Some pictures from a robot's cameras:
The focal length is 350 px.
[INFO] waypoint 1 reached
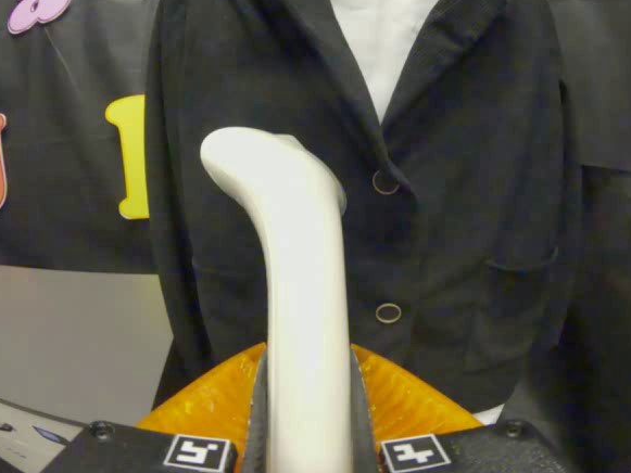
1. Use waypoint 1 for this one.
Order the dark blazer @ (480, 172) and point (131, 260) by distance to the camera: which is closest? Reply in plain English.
Between the dark blazer @ (480, 172) and point (131, 260), the one that comes first in depth is the dark blazer @ (480, 172).
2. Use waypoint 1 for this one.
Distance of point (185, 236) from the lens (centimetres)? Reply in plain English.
The picture puts point (185, 236) at a depth of 28.8cm.
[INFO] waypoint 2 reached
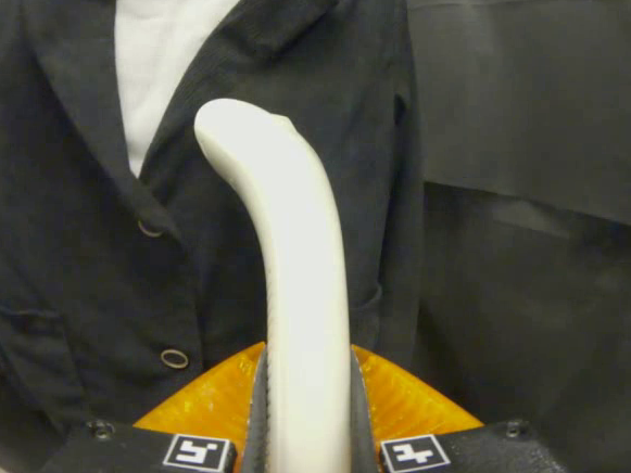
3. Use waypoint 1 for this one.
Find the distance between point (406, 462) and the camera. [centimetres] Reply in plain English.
The range from the camera to point (406, 462) is 6.2cm.
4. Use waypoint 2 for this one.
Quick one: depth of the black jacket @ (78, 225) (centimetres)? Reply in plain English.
Along the camera's viewing axis, the black jacket @ (78, 225) is 19.6cm out.
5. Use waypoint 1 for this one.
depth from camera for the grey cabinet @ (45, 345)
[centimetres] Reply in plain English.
From the lens, the grey cabinet @ (45, 345) is about 30.4cm away.
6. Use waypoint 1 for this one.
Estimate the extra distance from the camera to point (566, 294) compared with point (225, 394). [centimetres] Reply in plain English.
The range offset of point (566, 294) beyond point (225, 394) is 23.2cm.
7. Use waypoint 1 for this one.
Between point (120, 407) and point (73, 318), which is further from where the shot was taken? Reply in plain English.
Between point (73, 318) and point (120, 407), the greater distance from the camera belongs to point (73, 318).
